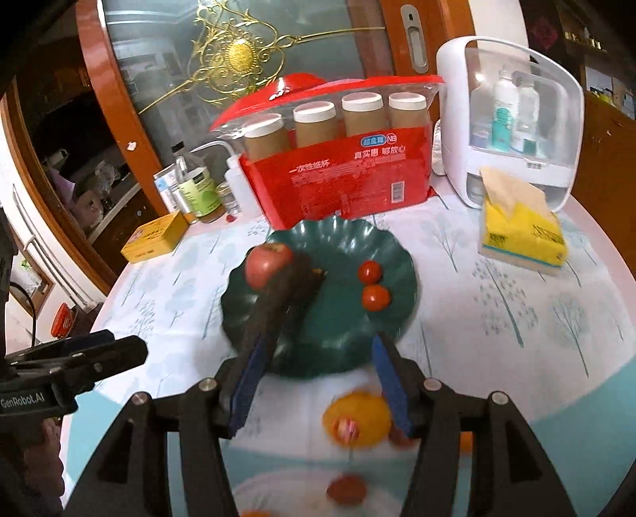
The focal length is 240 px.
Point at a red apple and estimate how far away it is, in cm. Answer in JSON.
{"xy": [266, 259], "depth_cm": 28.1}
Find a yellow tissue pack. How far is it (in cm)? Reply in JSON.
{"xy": [522, 234], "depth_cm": 22.4}
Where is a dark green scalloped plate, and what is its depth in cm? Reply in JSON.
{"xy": [332, 340], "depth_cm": 25.3}
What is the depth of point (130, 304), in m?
0.39
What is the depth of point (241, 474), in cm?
17.1
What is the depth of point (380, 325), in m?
0.25
